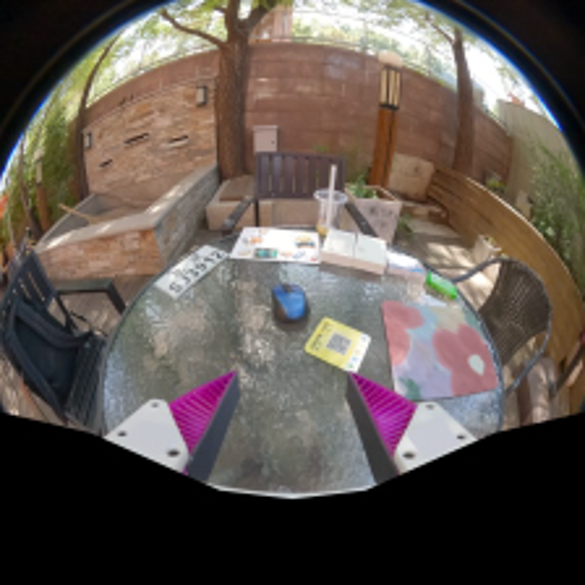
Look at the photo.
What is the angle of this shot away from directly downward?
Around 47 deg
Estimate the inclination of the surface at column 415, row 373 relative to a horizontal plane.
Around 1 deg
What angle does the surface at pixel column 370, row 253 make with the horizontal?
Around 1 deg
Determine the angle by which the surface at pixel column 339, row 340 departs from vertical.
Around 87 deg
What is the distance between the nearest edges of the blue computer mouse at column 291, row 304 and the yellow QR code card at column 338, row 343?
Around 24 millimeters
